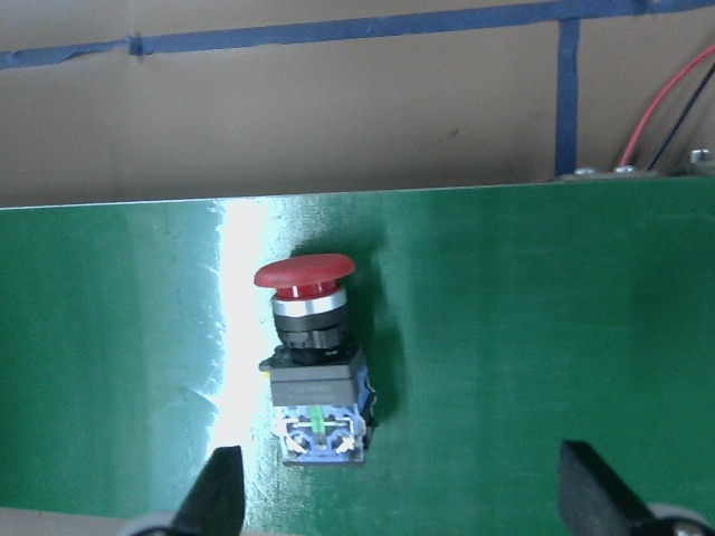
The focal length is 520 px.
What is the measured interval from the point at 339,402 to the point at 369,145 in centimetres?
14.5

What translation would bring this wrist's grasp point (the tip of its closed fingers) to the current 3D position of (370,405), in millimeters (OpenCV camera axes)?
(-7, -1, 52)

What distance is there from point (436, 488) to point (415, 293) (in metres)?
0.083

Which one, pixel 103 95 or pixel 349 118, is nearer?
pixel 349 118

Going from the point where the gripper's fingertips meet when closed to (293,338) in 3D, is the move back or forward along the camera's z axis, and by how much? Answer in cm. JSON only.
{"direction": "forward", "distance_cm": 3.9}

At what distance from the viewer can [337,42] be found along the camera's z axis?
0.278m

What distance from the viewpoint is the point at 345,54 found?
27.7 cm

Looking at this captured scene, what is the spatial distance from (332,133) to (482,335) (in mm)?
140

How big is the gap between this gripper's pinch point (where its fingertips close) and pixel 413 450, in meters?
0.063

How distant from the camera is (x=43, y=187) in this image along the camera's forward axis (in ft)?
1.050

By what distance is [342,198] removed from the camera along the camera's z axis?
212 millimetres

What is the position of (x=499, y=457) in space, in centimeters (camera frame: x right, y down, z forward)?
(5.7, 7.8, 21.3)

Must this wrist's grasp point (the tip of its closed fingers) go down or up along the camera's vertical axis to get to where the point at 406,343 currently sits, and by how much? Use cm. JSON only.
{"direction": "up", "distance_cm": 2.6}

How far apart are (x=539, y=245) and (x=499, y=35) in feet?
0.408

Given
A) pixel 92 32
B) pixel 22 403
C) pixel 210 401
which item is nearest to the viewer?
pixel 210 401

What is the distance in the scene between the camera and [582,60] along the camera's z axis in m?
0.256

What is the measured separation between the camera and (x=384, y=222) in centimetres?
21.1

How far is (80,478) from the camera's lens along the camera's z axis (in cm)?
25.1

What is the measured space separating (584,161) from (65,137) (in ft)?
0.974

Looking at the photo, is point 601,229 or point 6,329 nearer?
point 601,229

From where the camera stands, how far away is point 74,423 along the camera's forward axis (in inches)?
9.86

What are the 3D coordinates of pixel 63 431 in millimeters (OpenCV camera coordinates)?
(-144, 80, 252)

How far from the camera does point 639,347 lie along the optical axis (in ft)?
0.655

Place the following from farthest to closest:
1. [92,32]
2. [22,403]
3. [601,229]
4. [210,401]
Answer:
[92,32] > [22,403] > [210,401] > [601,229]

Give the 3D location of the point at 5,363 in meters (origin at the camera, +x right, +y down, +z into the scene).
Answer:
(-0.176, 0.047, 0.256)

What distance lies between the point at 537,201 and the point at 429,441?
0.107 m

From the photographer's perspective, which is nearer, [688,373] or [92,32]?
[688,373]
